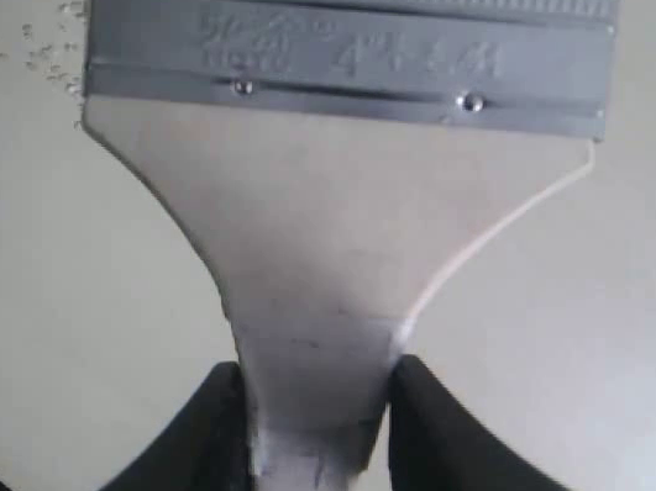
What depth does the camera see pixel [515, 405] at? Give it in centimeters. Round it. 32
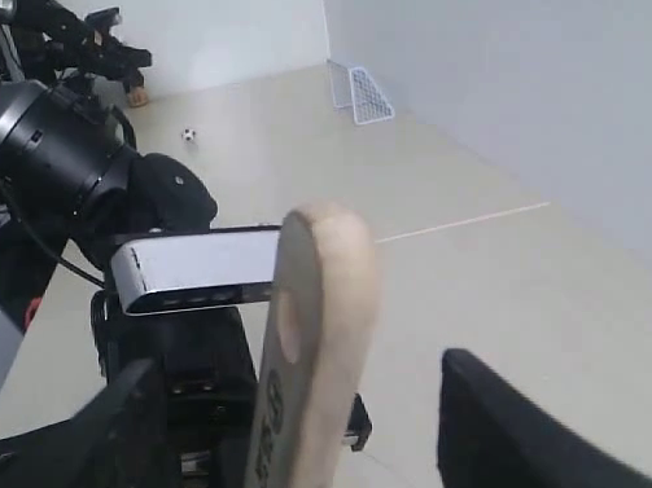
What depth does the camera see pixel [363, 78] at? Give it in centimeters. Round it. 137
